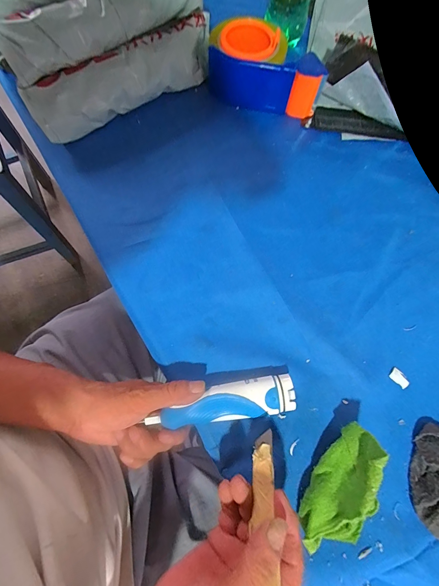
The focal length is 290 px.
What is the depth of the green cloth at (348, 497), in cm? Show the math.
Opposite edges: (378, 441), (305, 549)
Physical size ≈ 11.2 cm
Size in pixels = √((378 − 305)² + (549 − 441)²) = 130 px
Depth = focal length × physical size / size in pixels = 290 × 11.2 / 130 = 25.0 cm
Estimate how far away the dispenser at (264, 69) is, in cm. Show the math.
Opposite edges: (208, 69), (326, 70)
Physical size ≈ 16.1 cm
Size in pixels = √((326 − 208)² + (70 − 69)²) = 118 px
Depth = focal length × physical size / size in pixels = 290 × 16.1 / 118 = 39.6 cm
